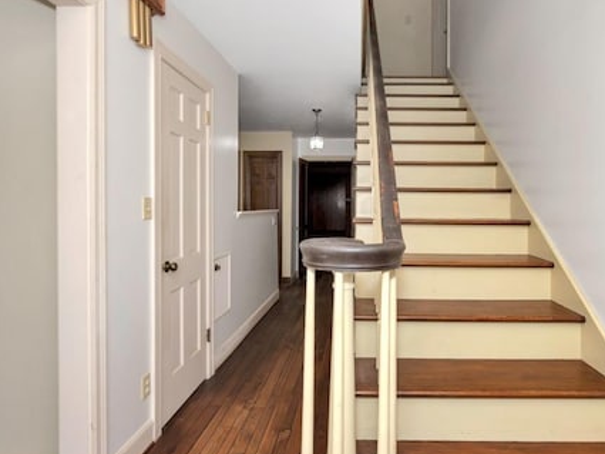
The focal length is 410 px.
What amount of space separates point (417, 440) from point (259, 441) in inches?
42.2

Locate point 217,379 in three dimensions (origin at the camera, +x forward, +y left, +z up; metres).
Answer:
(3.03, 0.57, -1.05)

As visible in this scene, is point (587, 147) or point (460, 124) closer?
point (587, 147)

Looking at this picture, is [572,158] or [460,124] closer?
[572,158]

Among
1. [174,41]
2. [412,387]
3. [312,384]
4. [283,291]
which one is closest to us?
[312,384]

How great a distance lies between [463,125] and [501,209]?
990 millimetres

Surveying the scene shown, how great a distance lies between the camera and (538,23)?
1.88 meters

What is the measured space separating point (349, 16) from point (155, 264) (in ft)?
5.73

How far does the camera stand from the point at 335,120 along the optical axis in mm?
5326

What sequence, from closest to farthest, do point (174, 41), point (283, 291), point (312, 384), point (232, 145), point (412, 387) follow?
1. point (312, 384)
2. point (412, 387)
3. point (174, 41)
4. point (232, 145)
5. point (283, 291)

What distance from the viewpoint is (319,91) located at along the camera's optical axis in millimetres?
4015

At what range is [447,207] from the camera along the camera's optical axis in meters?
2.35

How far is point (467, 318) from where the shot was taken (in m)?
1.59

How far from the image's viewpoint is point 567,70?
63.8 inches

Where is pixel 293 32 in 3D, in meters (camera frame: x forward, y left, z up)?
(2.63, 0.04, 1.25)

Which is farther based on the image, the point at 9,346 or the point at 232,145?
the point at 232,145

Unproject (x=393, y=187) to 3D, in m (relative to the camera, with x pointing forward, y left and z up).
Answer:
(1.32, -0.30, 0.13)

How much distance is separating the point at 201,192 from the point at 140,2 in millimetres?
1208

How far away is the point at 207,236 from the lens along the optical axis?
2.96 metres

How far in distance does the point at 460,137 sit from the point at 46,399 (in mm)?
2882

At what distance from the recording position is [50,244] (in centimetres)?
199

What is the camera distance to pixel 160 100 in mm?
2248

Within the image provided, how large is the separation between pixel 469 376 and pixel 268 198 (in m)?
5.24
